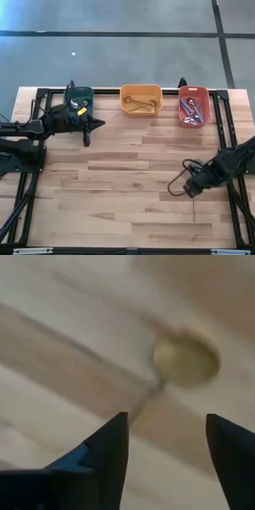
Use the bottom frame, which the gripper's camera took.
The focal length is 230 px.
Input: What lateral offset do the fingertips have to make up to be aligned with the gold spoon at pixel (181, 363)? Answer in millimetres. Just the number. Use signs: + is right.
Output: 8
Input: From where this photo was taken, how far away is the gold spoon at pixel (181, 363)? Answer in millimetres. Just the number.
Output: 144
